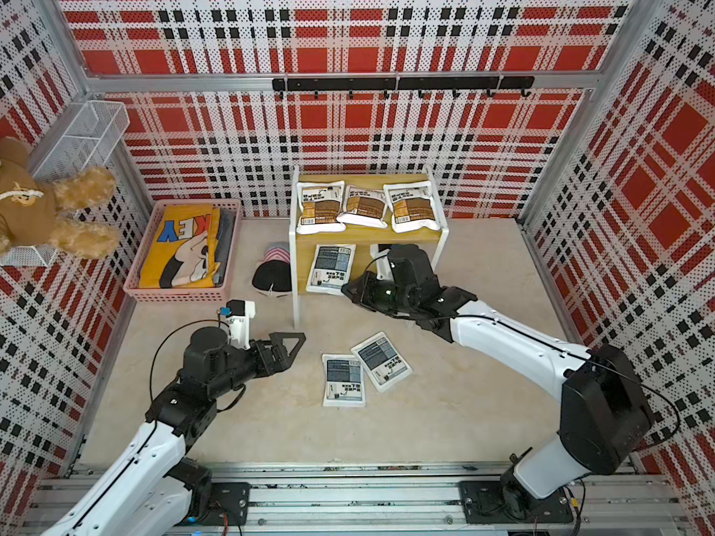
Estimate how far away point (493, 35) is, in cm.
86.0
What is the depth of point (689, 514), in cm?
72.9
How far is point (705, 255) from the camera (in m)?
0.695
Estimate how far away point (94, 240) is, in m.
0.647
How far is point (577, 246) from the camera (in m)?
1.044
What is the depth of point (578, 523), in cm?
70.6
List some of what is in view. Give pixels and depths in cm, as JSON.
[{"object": "aluminium base rail", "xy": [447, 519], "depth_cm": 73.8}, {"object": "black hook rail", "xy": [317, 86], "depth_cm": 90.5}, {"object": "yellow printed folded cloth", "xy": [184, 251], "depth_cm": 106.1}, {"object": "pink plastic basket", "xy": [131, 286], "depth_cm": 101.5}, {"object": "white wire mesh basket", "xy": [86, 130], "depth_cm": 91.5}, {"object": "black doll with striped hat", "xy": [273, 277], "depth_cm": 98.9}]
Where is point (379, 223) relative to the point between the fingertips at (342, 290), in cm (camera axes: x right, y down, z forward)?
6.5, -13.5, -9.7
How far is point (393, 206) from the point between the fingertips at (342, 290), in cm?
20.6
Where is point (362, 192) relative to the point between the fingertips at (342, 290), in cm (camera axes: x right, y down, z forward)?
3.7, -20.0, -5.1
